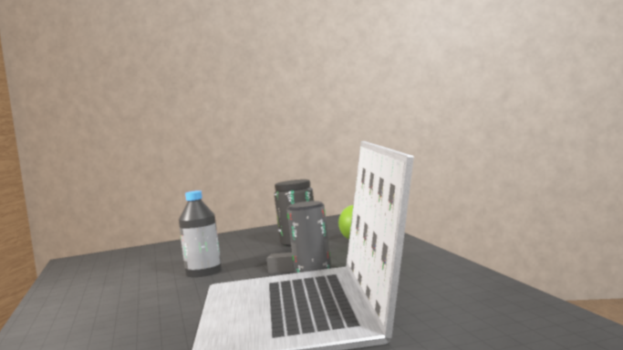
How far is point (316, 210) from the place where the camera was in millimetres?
1151

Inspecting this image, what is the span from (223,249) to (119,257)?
246mm

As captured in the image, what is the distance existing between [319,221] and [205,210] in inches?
9.23

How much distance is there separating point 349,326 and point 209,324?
20.2 centimetres

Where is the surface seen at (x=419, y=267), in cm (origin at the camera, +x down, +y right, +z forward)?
(15.6, 18.2, 113.9)

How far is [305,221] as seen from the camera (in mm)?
1147

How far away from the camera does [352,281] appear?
1.057 metres

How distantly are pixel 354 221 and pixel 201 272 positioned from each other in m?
0.322

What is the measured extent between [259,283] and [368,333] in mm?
331

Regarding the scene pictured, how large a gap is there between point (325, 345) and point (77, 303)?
1.807 ft

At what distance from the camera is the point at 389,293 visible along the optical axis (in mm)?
800

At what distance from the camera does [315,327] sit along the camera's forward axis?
86.1 cm

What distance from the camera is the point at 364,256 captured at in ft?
3.249

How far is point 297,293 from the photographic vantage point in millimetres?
1023

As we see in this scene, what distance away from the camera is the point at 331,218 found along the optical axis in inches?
67.25

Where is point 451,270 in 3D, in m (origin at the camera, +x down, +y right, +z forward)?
(0.155, 0.229, 1.099)

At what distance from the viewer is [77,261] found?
1534 mm

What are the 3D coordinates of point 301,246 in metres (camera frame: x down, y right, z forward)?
(0.123, -0.017, 1.155)
